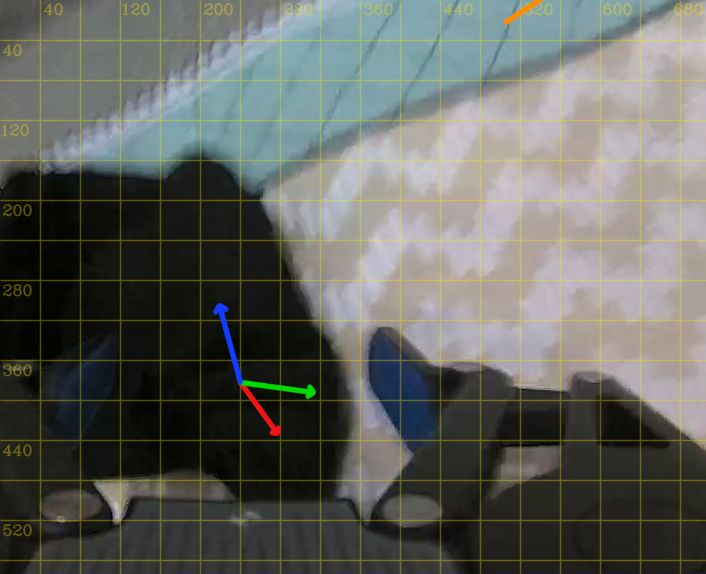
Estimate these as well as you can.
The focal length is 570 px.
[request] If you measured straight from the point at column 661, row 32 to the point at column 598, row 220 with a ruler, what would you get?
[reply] 8.6 cm
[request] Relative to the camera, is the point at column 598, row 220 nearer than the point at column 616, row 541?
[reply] no
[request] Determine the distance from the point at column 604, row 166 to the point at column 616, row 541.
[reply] 14.0 cm
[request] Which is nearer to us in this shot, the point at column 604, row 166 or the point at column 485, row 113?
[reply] the point at column 604, row 166
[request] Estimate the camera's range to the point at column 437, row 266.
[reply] 17.7 cm
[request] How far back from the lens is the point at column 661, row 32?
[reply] 18.3 cm
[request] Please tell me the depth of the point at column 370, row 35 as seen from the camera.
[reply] 23.0 cm
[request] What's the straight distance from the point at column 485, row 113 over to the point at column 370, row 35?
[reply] 6.8 cm
